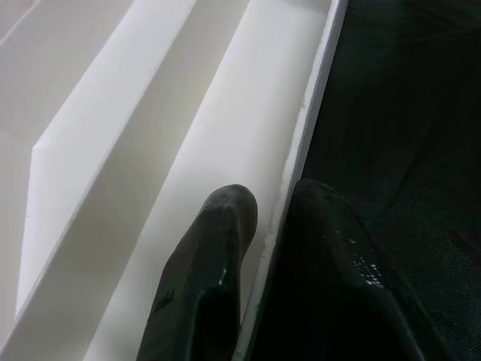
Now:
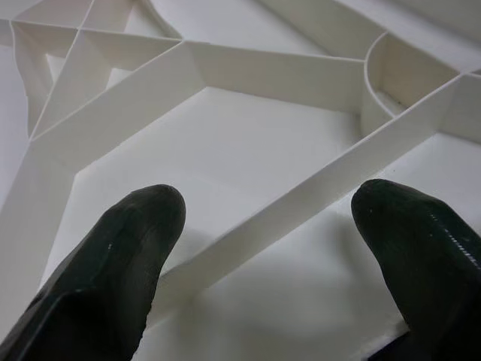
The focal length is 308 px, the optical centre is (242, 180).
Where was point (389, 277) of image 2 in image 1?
on the gripper
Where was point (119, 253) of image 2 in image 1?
on the gripper
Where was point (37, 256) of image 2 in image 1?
out of view
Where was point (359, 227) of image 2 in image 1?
on the gripper
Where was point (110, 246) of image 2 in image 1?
on the gripper
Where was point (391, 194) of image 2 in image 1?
on the gripper
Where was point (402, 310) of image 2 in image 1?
on the gripper
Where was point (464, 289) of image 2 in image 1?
on the gripper
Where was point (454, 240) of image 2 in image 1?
on the gripper
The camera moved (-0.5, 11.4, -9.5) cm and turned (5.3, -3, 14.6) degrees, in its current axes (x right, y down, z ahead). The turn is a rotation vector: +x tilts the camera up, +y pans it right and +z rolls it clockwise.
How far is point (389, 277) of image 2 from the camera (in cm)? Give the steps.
Same point in image 1: it moves with the camera, so can't triangulate
Estimated depth ≈ 8.0 cm
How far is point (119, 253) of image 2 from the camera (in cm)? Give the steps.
Same point in image 1: it moves with the camera, so can't triangulate
Estimated depth ≈ 6.0 cm
